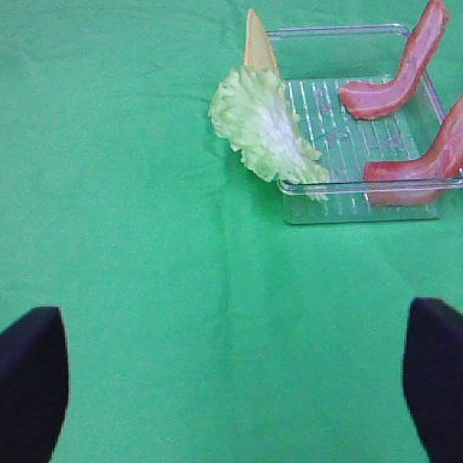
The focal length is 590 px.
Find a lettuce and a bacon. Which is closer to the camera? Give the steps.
Lettuce: at (251, 112), depth ≈ 43.6 cm
Bacon: at (369, 100), depth ≈ 53.0 cm
Depths: 43.6 < 53.0
Closer to the camera: lettuce
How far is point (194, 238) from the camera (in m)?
0.441
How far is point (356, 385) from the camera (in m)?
0.367
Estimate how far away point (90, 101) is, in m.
0.545
